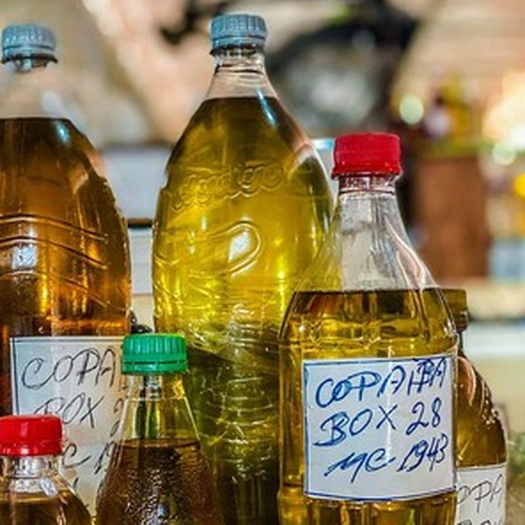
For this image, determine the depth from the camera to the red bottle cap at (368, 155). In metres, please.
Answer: 0.803 metres
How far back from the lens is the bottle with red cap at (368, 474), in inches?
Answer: 30.9 inches
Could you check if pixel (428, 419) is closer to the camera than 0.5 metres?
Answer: no
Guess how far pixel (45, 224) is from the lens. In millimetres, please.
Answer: 879 millimetres
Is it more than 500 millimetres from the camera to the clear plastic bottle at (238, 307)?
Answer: yes
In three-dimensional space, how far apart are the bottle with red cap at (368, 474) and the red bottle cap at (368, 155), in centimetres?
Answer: 14.2 centimetres
